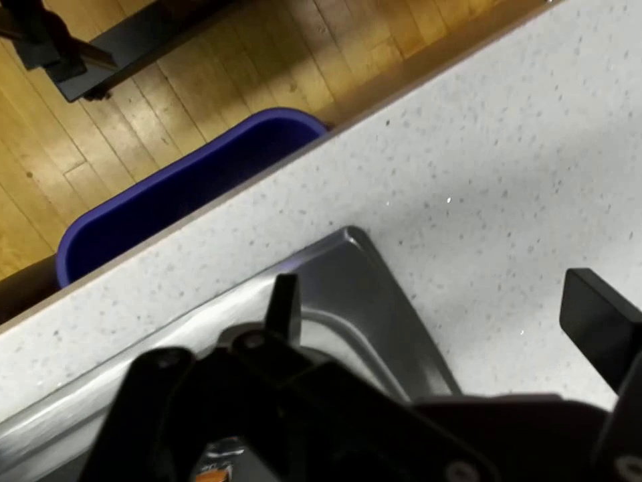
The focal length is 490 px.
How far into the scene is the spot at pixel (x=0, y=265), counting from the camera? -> ~1.108 m
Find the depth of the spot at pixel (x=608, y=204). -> ~0.272 m
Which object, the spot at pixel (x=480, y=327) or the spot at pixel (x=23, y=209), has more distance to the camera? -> the spot at pixel (x=23, y=209)
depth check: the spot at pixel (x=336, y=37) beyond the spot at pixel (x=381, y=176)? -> yes
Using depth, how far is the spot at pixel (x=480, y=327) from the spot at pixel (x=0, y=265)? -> ~1.148 m
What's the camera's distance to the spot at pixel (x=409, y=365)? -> ~0.280 m
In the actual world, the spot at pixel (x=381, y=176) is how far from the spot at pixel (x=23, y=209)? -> ~1.072 m
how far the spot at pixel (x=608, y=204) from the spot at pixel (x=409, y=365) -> ~0.145 m
